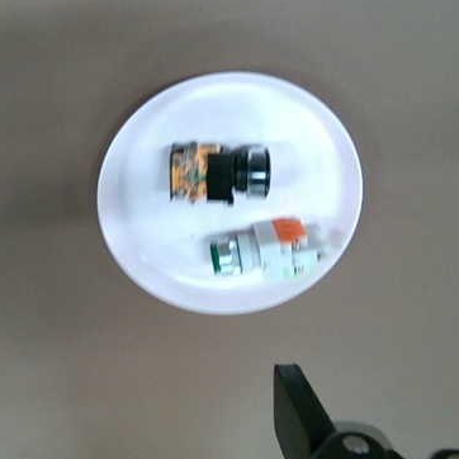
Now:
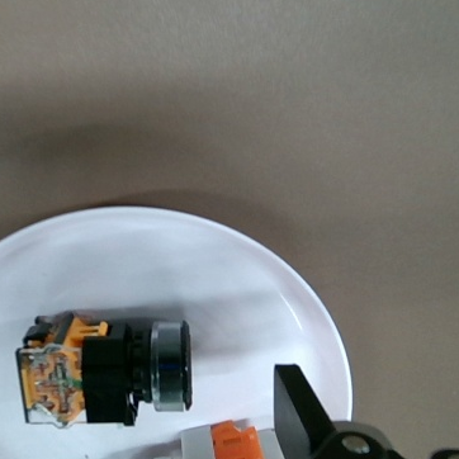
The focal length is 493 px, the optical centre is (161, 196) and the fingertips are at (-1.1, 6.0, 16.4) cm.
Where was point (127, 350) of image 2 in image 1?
[234, 161]
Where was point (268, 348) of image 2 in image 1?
[313, 172]
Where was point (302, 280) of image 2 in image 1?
[341, 127]
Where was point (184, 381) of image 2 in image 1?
[266, 180]
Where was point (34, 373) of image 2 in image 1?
[179, 170]
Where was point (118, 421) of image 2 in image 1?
[225, 200]
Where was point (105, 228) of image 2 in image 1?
[224, 87]
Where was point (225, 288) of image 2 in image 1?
[292, 131]
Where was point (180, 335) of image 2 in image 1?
[264, 155]
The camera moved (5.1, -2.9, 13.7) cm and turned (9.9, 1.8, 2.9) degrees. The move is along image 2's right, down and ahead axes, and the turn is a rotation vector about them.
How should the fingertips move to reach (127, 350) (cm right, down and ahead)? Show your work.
Match in image 1: (234, 161)
Lens distortion: small
Without the rotation = (234, 161) rotated by (-9.9, -1.8, -2.9) degrees = (219, 243)
Disparity in y = 243 - 350 = -107 px
Pixels from centre = 243 - 196 = 47 px
Depth = (focal length * move down - pixels from centre * move ahead) / disparity = (493 * (-2.9) - 47 * 13.7) / (-107) = (-1429.7 - 643.9) / (-107) = -2073.6 / (-107) = 19.4 cm
Right of the camera = (x - centre x) * depth / focal length = (127 - 161) * 19.4 / 493 = -1.3 cm
Down from the camera = (y - centre y) * depth / focal length = (350 - 196) * 19.4 / 493 = 6.1 cm
Offset = (right, down, depth) - fingertips = (-1.3, 6.1, 19.4) - (-1.1, 6.0, 16.4) = (-0.2, 0.1, 3.0) cm
Would closing now pinch that exact spot? no
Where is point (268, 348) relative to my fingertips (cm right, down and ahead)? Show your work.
Match in image 1: (313, 172)
Lens distortion: small
Without the rotation = (313, 172) rotated by (-9.9, -1.8, -2.9) degrees = (298, 250)
Disparity in y = 250 - 348 = -98 px
Pixels from centre = 250 - 196 = 54 px
Depth = (focal length * move down - pixels from centre * move ahead) / disparity = (493 * (-2.9) - 54 * 13.7) / (-98) = (-1429.7 - 739.8) / (-98) = -2169.5 / (-98) = 22.1 cm
Right of the camera = (x - centre x) * depth / focal length = (268 - 161) * 22.1 / 493 = 4.8 cm
Down from the camera = (y - centre y) * depth / focal length = (348 - 196) * 22.1 / 493 = 6.8 cm
Offset = (right, down, depth) - fingertips = (4.8, 6.8, 22.1) - (-1.1, 6.0, 16.4) = (5.9, 0.8, 5.7) cm
Would closing now pinch that exact spot? no
